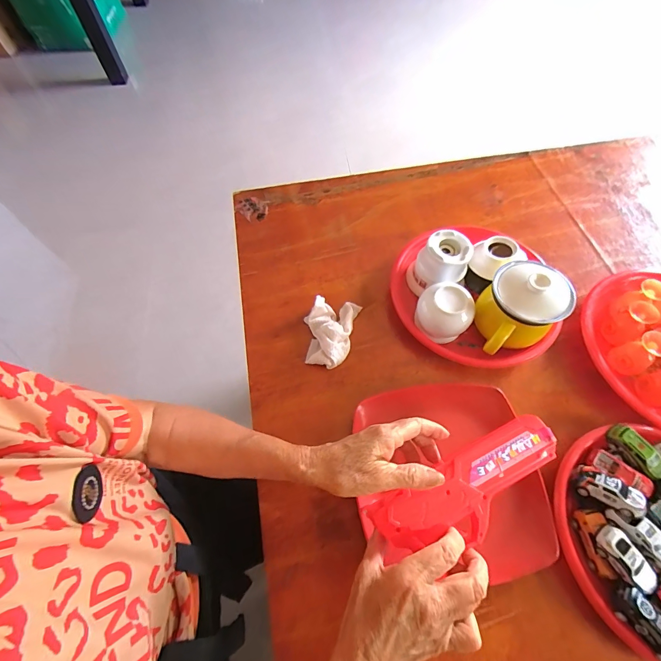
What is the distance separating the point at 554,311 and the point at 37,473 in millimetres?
504

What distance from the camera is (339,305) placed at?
20.95 inches

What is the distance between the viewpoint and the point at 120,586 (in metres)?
0.258

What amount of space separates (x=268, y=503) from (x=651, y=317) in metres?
0.535

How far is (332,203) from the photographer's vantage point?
63.2 cm

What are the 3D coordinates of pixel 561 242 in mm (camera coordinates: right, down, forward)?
(390, -148, 586)

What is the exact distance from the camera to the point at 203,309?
1112 mm

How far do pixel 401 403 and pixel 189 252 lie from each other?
113.2 centimetres

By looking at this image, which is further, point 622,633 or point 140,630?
point 622,633

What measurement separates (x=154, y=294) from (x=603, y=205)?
137.5cm

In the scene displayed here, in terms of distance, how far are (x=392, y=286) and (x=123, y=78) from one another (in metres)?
2.007

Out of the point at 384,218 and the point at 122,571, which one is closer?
the point at 122,571

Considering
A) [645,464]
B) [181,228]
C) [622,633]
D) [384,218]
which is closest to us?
[622,633]

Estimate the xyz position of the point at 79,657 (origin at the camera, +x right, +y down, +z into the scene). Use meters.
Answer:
(-0.142, 0.185, 0.196)

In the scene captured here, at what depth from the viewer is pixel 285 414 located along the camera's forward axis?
1.487ft

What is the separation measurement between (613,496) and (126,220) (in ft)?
5.953

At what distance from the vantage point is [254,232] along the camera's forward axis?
0.596 meters

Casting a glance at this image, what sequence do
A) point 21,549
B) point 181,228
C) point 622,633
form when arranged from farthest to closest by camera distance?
point 181,228
point 622,633
point 21,549

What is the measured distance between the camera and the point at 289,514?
39.5cm

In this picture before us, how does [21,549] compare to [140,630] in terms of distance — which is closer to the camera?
[21,549]

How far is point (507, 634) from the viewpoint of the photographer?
343mm

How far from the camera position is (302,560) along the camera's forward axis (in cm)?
37.6

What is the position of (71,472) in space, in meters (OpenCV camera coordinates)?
(-0.184, 0.101, 0.246)
